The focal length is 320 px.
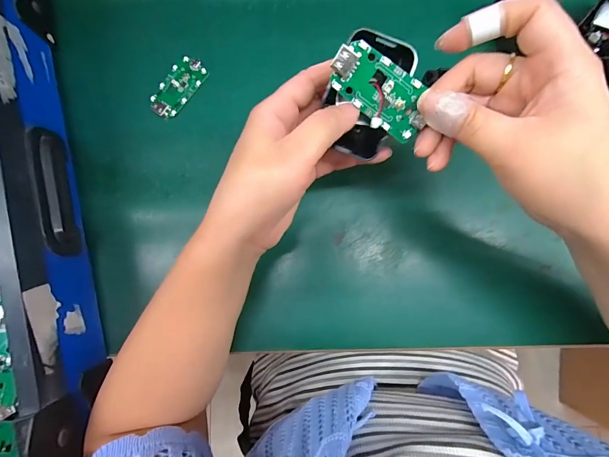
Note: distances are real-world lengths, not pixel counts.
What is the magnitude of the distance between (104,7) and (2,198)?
0.228m

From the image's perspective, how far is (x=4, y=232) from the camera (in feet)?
0.688

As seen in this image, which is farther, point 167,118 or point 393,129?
point 167,118

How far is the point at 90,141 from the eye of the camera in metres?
0.299

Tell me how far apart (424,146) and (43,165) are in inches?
11.22

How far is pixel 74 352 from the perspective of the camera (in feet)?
0.799

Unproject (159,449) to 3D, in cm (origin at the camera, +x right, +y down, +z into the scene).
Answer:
(-9.3, 14.1, 20.2)

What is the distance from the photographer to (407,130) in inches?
7.49

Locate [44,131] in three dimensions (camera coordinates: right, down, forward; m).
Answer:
(-0.217, -0.081, 0.264)

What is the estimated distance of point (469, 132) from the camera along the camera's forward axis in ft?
0.540

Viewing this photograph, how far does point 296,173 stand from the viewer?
170 millimetres

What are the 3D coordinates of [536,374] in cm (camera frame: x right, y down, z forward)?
(75.3, 47.3, 102.4)

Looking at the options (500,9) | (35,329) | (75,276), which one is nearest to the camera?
(500,9)

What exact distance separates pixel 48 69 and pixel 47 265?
0.188 meters

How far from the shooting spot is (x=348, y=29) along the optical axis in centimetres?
32.1

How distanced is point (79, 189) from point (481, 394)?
0.387m

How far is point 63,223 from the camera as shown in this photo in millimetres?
255

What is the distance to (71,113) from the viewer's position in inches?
11.72

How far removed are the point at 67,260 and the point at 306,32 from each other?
299 mm

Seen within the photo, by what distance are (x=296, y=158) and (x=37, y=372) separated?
0.723 ft

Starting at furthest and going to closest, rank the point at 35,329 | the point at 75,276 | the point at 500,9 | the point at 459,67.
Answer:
the point at 75,276, the point at 35,329, the point at 459,67, the point at 500,9

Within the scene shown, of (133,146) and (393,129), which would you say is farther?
(133,146)

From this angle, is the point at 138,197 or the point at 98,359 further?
the point at 138,197
